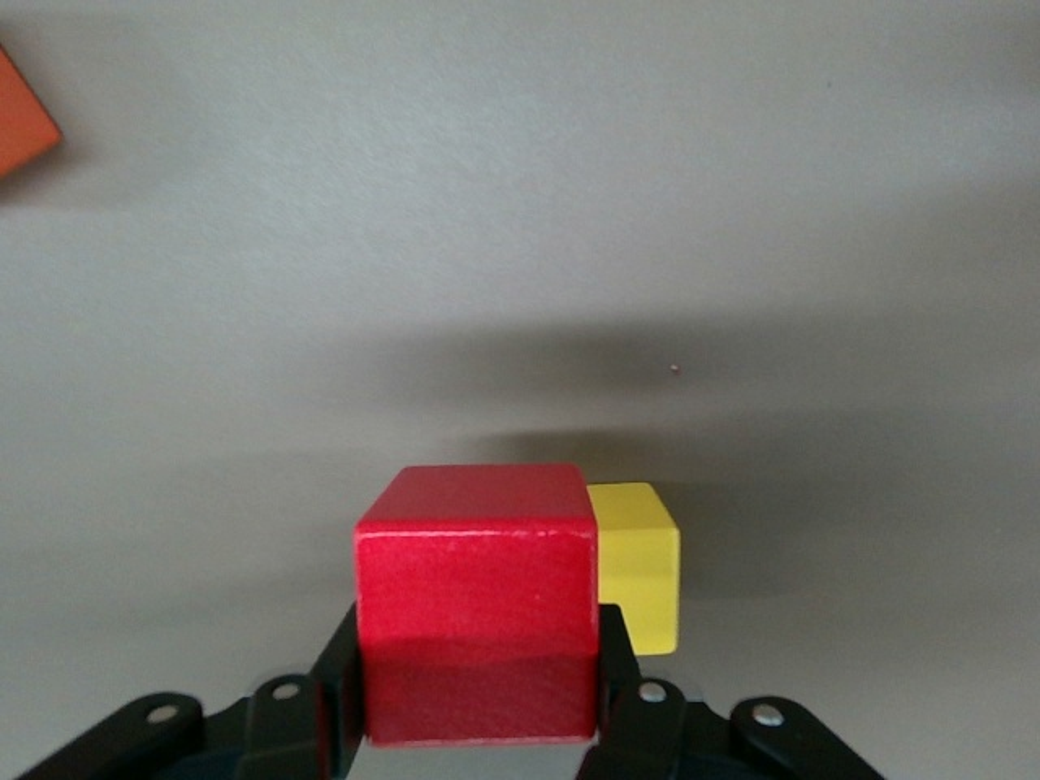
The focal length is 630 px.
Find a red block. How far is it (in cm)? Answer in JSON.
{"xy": [475, 556], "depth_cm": 12.7}
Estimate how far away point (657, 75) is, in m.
0.222
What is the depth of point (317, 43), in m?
0.217
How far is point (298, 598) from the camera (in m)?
0.264
